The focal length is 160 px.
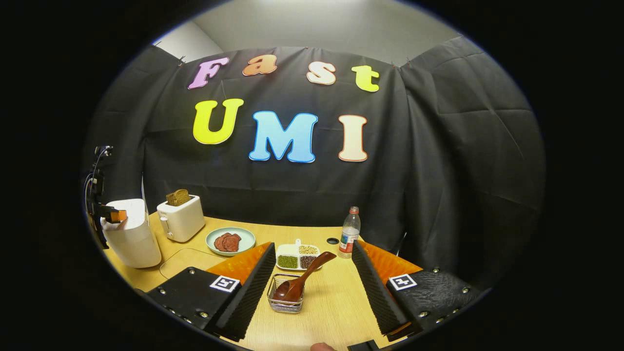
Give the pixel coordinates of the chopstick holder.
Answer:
(285,303)

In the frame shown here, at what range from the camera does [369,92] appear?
2.718 feet

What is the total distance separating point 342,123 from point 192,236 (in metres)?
1.002

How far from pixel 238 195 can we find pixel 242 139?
35.4 centimetres

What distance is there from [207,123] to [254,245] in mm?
808

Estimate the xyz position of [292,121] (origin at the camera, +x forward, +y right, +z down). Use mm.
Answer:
(800, -115, -355)

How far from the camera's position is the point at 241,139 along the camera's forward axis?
2.552ft

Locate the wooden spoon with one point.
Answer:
[302,278]

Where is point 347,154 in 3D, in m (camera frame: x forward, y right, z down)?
(0.838, 0.187, -0.151)

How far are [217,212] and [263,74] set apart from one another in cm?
101.1

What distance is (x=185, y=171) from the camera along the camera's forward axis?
73.0cm

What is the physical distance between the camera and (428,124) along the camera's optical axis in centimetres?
66.8

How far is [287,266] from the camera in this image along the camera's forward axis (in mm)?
436

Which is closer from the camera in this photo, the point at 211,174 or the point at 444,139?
the point at 444,139

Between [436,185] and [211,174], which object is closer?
[436,185]

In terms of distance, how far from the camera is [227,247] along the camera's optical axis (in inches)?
18.74

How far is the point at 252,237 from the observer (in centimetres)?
57.5

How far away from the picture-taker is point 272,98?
77.7 centimetres

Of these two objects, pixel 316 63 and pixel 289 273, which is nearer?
pixel 289 273

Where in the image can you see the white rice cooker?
(130, 239)
